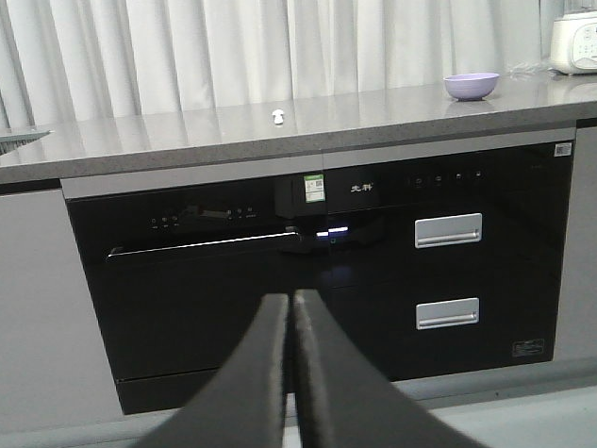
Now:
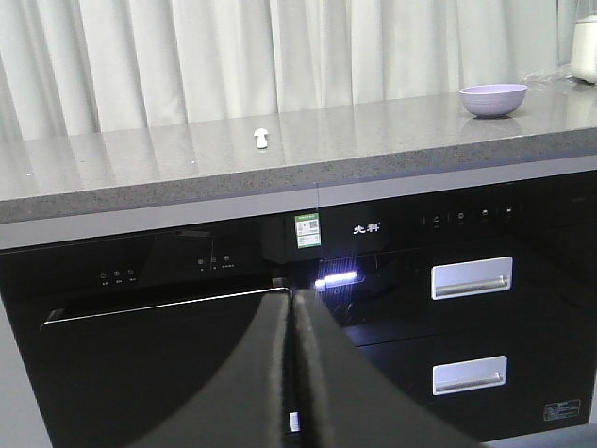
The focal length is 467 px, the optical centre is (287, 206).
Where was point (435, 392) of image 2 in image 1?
[418, 327]
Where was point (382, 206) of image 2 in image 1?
[374, 169]
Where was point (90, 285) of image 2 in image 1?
[143, 228]
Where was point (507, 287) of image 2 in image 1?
[478, 239]
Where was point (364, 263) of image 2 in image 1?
[356, 219]
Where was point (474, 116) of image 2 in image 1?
[456, 99]
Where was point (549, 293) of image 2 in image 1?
[513, 245]
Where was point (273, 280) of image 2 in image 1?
[287, 228]
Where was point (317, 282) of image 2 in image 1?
[319, 233]
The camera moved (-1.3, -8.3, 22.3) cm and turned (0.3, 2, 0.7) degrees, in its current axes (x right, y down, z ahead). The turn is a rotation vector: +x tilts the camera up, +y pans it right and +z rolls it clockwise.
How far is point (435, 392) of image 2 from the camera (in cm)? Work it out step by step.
In image 1: (418, 327)
Lens distortion: small
Without the rotation = (418, 327) rotated by (-0.3, -2, -0.7) degrees = (402, 327)
Disparity in y = 327 - 392 = -65 px
Pixels from centre = 327 - 206 = 121 px
Depth = (focal length * move down - pixels from centre * move ahead) / disparity = (467 * (-8.3) - 121 * 22.3) / (-65) = (-3876.1 - 2698.3) / (-65) = -6574.4 / (-65) = 101.1 cm
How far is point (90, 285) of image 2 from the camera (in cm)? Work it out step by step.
In image 1: (143, 228)
Lens distortion: small
Without the rotation = (143, 228) rotated by (-0.3, -2, -0.7) degrees = (125, 233)
Disparity in y = 233 - 285 = -52 px
Pixels from centre = 233 - 206 = 27 px
Depth = (focal length * move down - pixels from centre * move ahead) / disparity = (467 * (-8.3) - 27 * 22.3) / (-52) = (-3876.1 - 602.1) / (-52) = -4478.2 / (-52) = 86.1 cm
